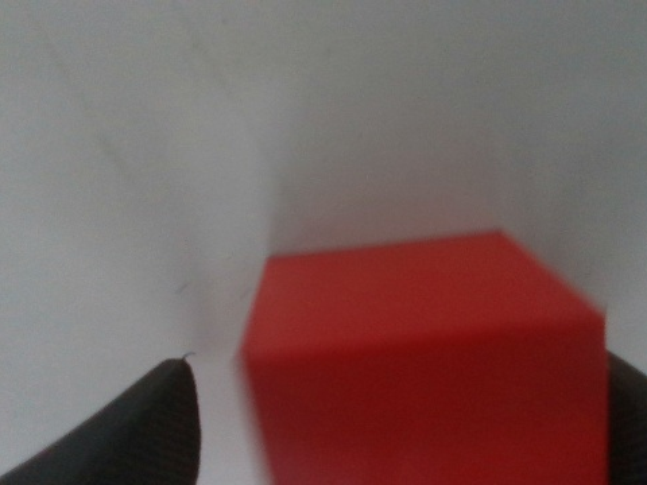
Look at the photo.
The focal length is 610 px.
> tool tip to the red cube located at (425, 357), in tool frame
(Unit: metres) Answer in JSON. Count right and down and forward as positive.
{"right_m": 0.006, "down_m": -0.020, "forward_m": -0.017}
